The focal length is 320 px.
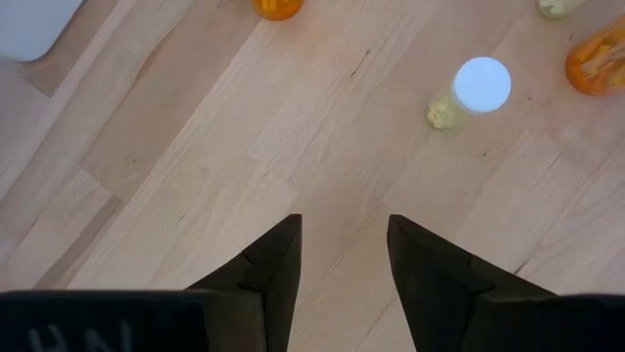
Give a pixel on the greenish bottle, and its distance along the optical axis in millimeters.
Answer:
(479, 89), 150 millimeters

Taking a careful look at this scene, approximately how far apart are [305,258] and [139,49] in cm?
19.1

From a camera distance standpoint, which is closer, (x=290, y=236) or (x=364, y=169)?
(x=290, y=236)

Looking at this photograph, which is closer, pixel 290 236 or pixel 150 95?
pixel 290 236

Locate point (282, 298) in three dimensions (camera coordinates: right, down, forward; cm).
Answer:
(-0.8, 3.0, 8.0)

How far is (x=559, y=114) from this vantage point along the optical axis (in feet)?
0.676

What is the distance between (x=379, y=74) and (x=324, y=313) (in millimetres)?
167

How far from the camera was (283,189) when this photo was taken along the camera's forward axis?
0.218 m

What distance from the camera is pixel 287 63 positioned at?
219 millimetres

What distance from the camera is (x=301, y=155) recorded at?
0.714 ft

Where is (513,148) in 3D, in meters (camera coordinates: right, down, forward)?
(0.131, -0.021, 0.208)

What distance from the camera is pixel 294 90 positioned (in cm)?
21.8

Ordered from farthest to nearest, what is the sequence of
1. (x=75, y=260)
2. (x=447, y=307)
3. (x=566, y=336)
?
1. (x=75, y=260)
2. (x=447, y=307)
3. (x=566, y=336)

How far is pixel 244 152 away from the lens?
0.220m

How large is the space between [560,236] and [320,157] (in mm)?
166

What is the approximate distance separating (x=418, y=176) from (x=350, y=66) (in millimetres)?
88

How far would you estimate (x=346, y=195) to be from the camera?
0.706 ft

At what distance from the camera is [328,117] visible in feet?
0.711
